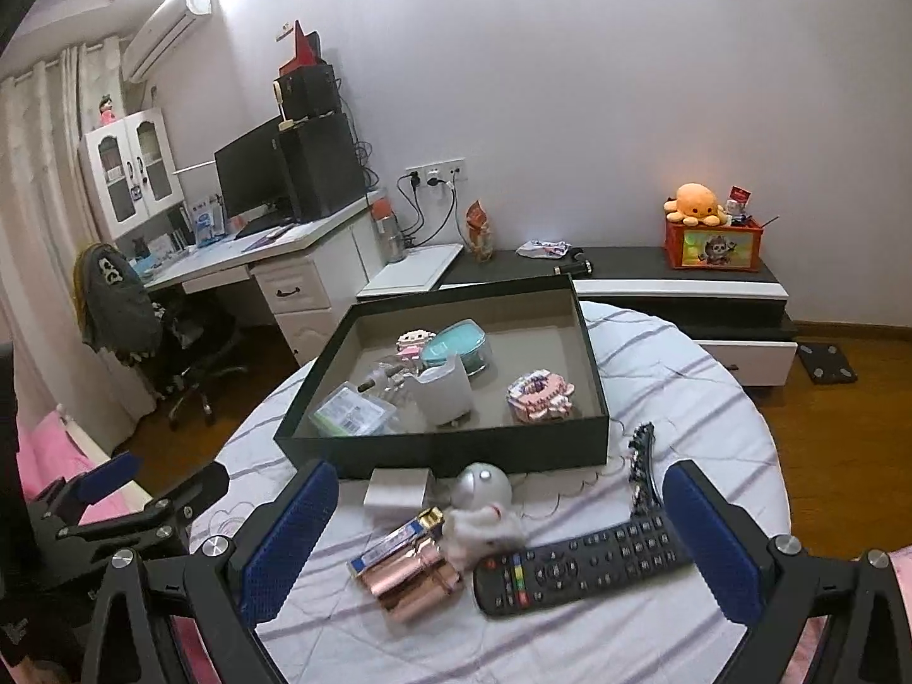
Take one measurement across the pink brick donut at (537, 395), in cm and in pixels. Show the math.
Actual span ≈ 5.9 cm
Opposite edges: (507, 400), (574, 390)
Span in the image = √((574 - 507)² + (400 - 390)²) = 68 px
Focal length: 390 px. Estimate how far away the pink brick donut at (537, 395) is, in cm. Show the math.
Distance from the camera = focal length · actual span / span in the image = 390 · 5.9 / 68 = 33.8 cm
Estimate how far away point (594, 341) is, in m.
0.423
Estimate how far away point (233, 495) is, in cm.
30.9
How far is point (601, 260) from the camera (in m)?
1.305
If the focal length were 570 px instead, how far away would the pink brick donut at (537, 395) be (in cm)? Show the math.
Distance from the camera = focal length · actual span / span in the image = 570 · 5.9 / 68 = 49.5 cm
